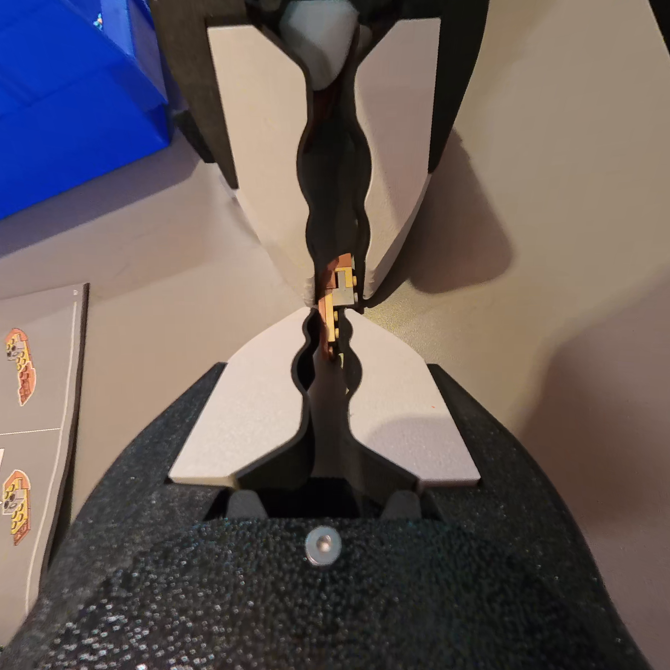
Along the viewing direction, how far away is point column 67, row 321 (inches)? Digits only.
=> 7.1
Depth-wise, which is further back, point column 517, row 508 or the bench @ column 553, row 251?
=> bench @ column 553, row 251
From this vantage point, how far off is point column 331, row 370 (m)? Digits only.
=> 0.147
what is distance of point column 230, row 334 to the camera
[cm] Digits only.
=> 16.1
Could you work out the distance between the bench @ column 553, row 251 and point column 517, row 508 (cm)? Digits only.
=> 12.5
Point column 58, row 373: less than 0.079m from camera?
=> No
